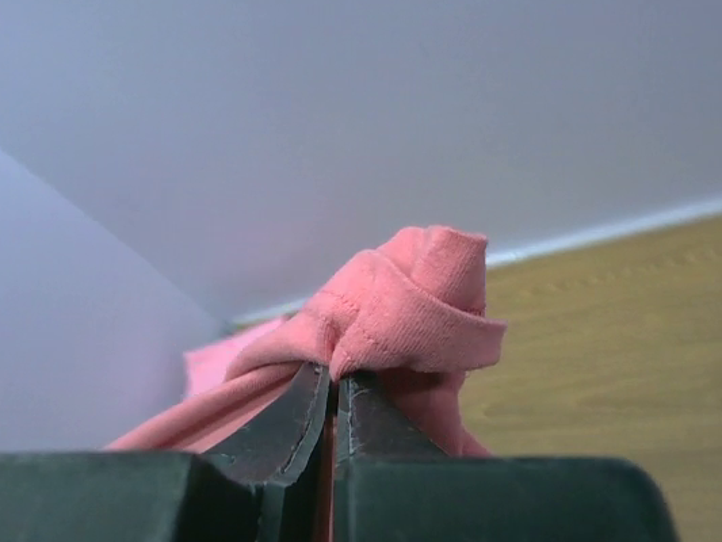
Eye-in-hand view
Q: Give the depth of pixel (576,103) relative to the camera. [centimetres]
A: 59.0 cm
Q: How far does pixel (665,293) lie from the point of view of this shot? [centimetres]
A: 59.8 cm
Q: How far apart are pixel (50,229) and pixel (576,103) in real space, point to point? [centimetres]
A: 80.7 cm
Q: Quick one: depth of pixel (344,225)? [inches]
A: 32.2 in
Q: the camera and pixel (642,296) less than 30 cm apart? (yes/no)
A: no
